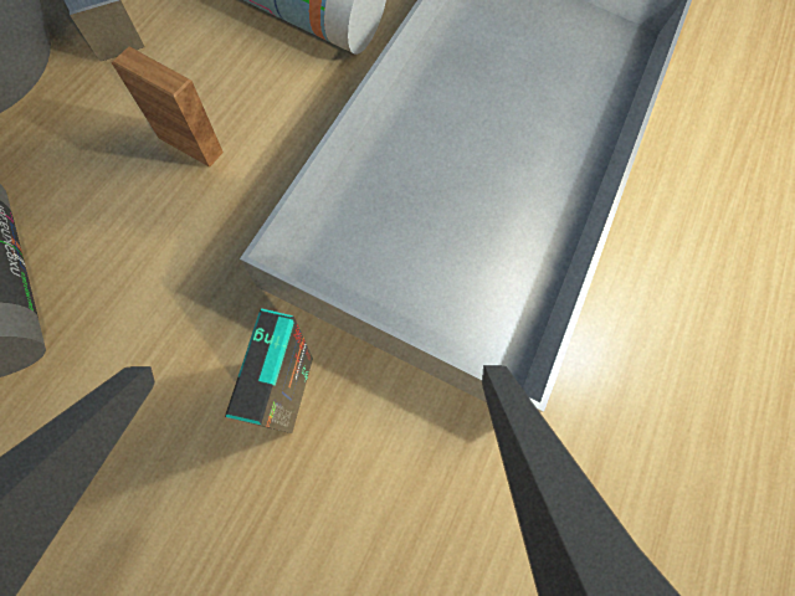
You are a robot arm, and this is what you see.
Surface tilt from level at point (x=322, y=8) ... 70 deg
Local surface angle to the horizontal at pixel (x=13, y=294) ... 75 deg
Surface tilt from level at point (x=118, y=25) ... 90 deg
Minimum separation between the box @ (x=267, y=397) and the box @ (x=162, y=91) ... 11.2 cm
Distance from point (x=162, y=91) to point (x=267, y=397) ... 14.7 cm
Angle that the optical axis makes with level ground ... 70 deg
